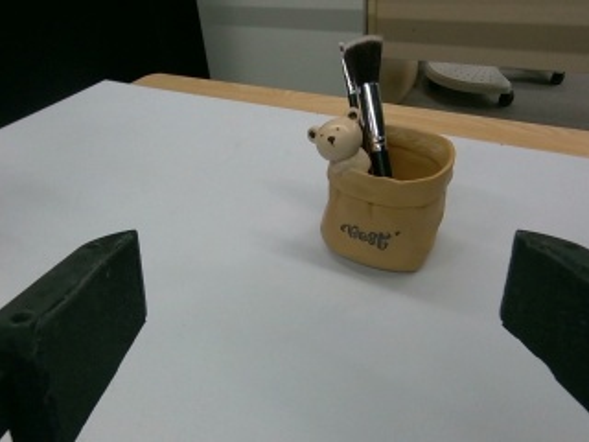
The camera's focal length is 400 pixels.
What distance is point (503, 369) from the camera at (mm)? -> 214 millimeters
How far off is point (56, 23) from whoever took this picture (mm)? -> 1218 millimeters
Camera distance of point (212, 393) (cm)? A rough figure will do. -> 22 centimeters
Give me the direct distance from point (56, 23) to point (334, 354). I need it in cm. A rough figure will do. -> 143 centimeters
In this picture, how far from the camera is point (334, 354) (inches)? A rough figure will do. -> 9 inches
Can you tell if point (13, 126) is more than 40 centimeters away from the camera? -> yes
